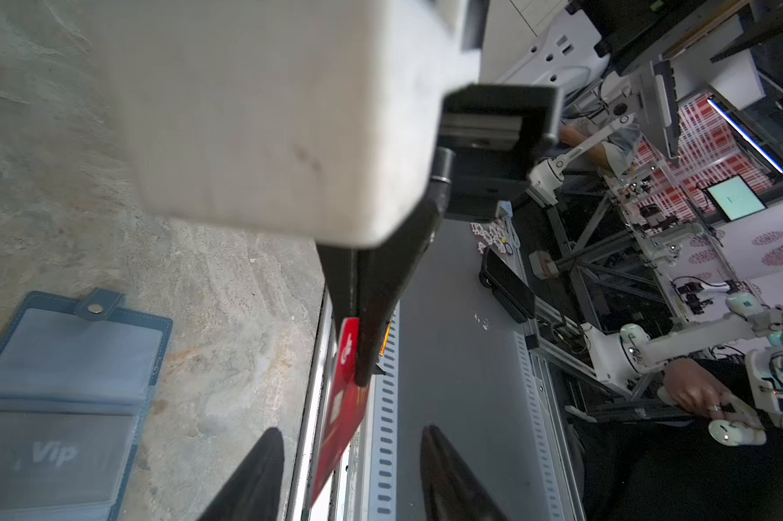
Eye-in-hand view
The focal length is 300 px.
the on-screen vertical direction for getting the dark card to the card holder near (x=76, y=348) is up
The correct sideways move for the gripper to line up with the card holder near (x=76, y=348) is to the left.
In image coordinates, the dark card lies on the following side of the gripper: left.
